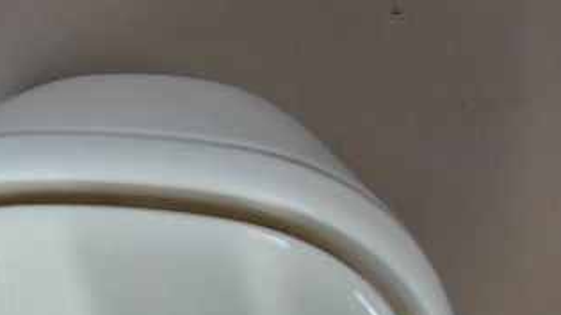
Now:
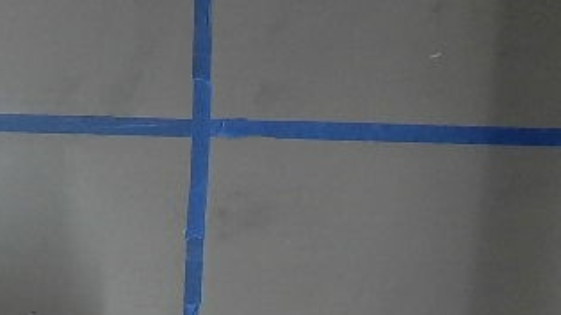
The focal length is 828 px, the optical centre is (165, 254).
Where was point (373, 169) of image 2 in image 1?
out of view
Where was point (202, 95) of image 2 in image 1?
out of view
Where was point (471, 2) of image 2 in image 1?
out of view
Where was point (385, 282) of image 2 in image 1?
out of view
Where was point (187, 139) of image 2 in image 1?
out of view
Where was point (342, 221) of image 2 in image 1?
out of view
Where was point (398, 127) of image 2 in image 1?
out of view
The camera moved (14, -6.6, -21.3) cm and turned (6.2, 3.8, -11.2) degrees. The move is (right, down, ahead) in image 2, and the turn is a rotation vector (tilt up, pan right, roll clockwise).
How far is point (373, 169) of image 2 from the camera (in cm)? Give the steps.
Same point in image 1: out of view, so can't triangulate
Estimated depth ≈ 45.5 cm
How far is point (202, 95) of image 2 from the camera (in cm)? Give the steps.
Same point in image 1: out of view, so can't triangulate
Estimated depth ≈ 44.7 cm
